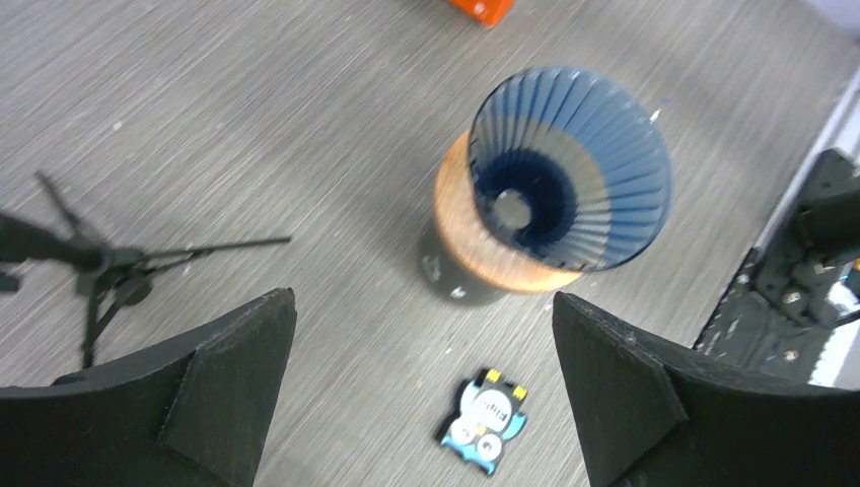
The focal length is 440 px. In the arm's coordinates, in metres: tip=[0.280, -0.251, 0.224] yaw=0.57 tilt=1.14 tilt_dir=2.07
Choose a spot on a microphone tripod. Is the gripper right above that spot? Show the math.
Microphone tripod: at (115, 269)
Spot straight below the gripper: (384, 335)
Gap right in the picture ~ -0.168 m
Gap up in the picture ~ 0.033 m
Picture right, in the arm's axes = (cos(yaw), sin(yaw)) = (cos(0.57), sin(0.57)) = (0.842, 0.540)
Picture up, in the arm's axes = (-sin(yaw), cos(yaw)) = (-0.540, 0.842)
Move = gap right * picture right + gap up * picture up = -0.168 * (0.842, 0.540) + 0.033 * (-0.540, 0.842) = (-0.159, -0.063) m
New position = tip + move = (0.280, -0.251) + (-0.159, -0.063) = (0.121, -0.314) m
Length of the move = sqrt((-0.159)**2 + (-0.063)**2) = 0.171 m
Lined up (within 0.02 m)? 0.171 >= 0.02, so no
